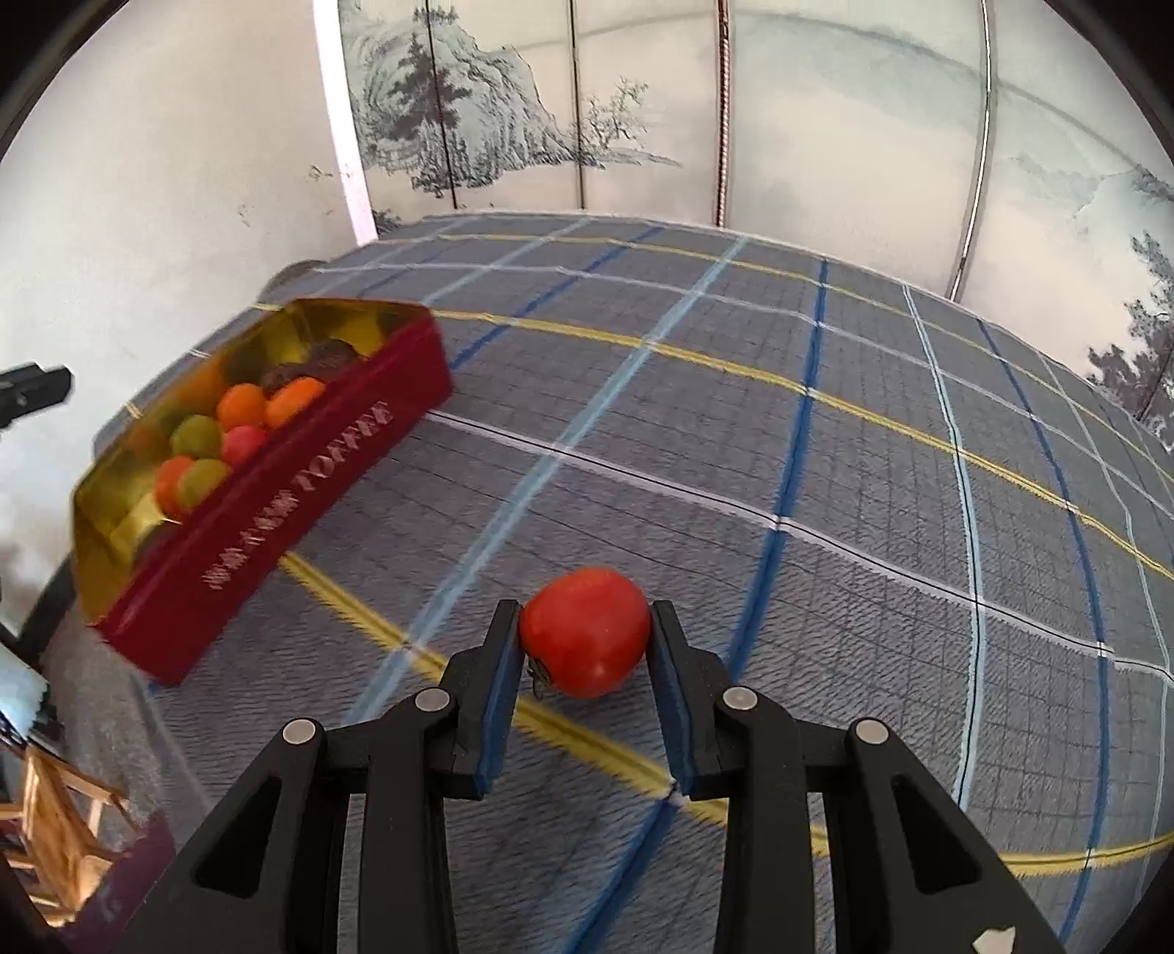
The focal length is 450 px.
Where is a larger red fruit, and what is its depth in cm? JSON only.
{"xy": [588, 624], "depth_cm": 9.6}
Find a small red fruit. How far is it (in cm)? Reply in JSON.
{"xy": [242, 442], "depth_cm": 19.4}
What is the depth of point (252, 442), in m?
0.197
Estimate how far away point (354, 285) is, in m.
0.419
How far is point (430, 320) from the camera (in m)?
0.214
